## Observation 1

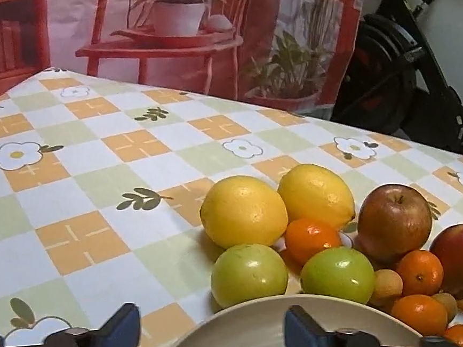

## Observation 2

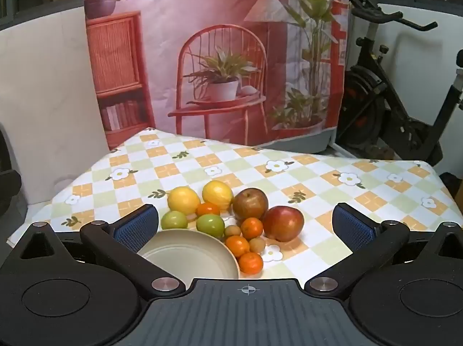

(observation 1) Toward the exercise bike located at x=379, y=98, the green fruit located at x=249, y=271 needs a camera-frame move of 596 mm right, 475 mm up and 1094 mm forward.
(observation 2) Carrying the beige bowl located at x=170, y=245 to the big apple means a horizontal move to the right in the frame.
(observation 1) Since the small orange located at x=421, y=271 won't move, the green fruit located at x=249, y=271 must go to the right in the image to meet it.
